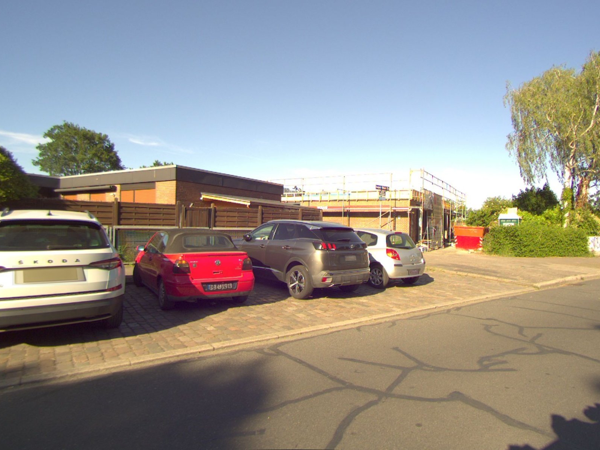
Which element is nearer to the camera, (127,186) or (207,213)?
(207,213)

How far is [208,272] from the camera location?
20.9 ft

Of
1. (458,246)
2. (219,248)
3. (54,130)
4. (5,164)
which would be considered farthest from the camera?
(54,130)

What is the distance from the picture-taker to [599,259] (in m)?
17.2

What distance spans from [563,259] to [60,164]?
241 feet

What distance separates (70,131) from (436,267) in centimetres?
6953

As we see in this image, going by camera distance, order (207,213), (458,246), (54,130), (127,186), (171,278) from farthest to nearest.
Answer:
(54,130)
(458,246)
(127,186)
(207,213)
(171,278)

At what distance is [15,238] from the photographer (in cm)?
417

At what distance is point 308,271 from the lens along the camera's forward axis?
764 centimetres

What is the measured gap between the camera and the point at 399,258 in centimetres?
942

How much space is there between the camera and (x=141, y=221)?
11.5m

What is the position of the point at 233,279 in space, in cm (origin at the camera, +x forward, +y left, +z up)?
(659, 120, -94)

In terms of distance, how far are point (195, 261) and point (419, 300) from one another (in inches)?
183

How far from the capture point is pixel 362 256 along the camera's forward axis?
822 cm

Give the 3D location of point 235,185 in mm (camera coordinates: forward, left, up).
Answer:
(17747, 3118, 1840)

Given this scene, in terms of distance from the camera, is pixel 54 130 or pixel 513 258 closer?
pixel 513 258

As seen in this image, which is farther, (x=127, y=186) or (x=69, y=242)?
(x=127, y=186)

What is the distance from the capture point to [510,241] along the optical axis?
19.4 m

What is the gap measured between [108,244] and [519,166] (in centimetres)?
2859

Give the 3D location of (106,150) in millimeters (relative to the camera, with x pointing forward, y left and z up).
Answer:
(67023, 35279, 13035)

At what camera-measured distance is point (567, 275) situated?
12.3 m

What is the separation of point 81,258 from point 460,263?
43.0ft

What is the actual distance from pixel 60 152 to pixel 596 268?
237ft
